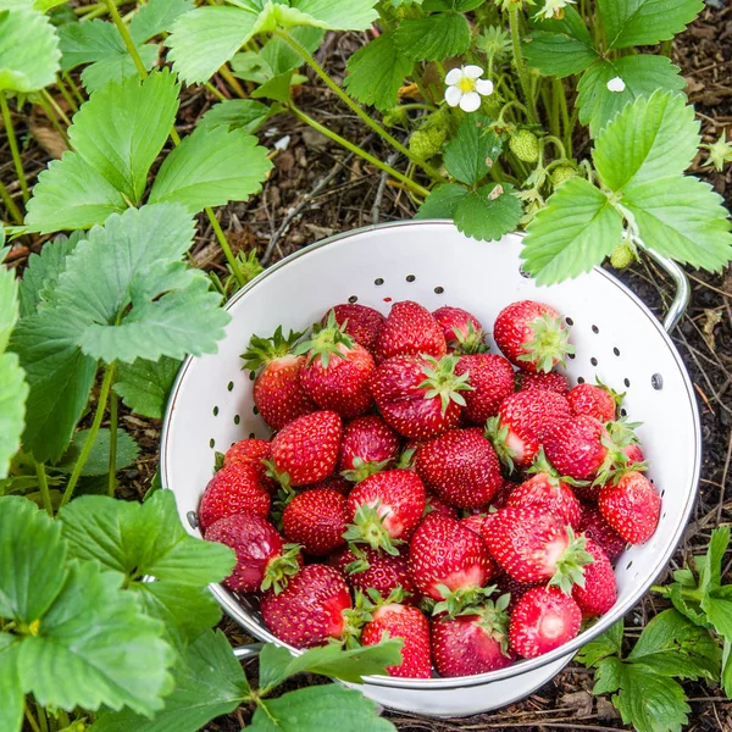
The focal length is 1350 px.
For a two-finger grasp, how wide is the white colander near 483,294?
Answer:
221 mm.
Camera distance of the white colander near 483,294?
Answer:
681 mm.
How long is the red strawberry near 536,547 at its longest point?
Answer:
46 mm.
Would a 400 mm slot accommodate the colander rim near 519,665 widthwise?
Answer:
Yes.
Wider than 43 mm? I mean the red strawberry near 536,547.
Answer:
No.
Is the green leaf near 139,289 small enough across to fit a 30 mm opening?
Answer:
No.
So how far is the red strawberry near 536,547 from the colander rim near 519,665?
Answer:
64 mm.
